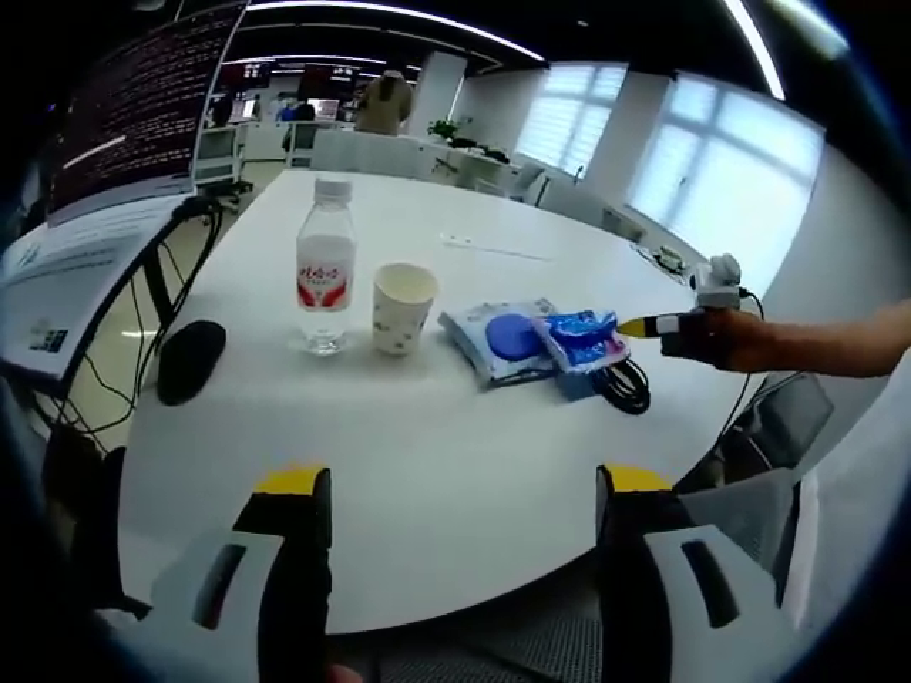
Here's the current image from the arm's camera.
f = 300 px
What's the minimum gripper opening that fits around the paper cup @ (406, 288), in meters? Something like 0.054 m.
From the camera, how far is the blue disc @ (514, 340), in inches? It's 15.0 in away.
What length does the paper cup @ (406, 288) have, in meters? Somewhere around 0.096 m.
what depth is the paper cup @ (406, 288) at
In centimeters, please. Its depth is about 29.0 cm.
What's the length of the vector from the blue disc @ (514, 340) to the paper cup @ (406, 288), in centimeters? My estimate is 16.0 cm.
